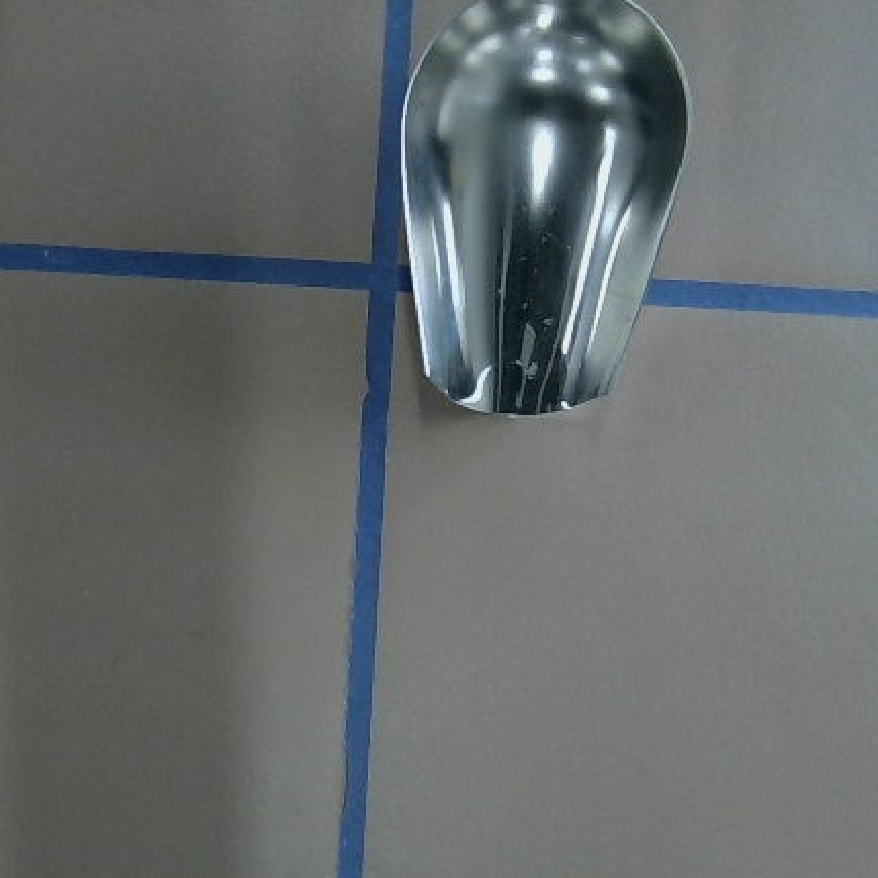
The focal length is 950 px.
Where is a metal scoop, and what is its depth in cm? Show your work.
Position in the image: (543, 199)
Endpoints: (402, 174), (678, 174)
Size in the image = 678 - 402 = 276 px
Real size: about 9.4 cm
Distance from the camera = focal length * real size / size in the image = 950 * 9.4 / 276 = 32.4 cm
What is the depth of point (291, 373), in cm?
35.5
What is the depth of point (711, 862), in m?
0.362
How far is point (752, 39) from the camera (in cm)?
35.7
